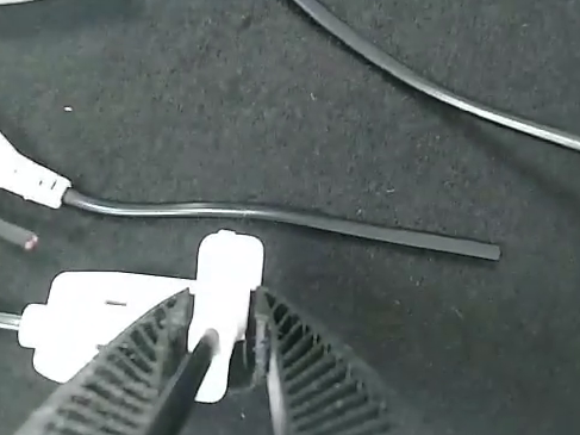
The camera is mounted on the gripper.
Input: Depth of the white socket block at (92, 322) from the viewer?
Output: 5.4 in.
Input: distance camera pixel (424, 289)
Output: 6.0 in.
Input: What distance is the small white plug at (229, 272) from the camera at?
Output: 5.1 in.
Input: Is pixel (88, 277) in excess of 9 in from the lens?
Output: No.
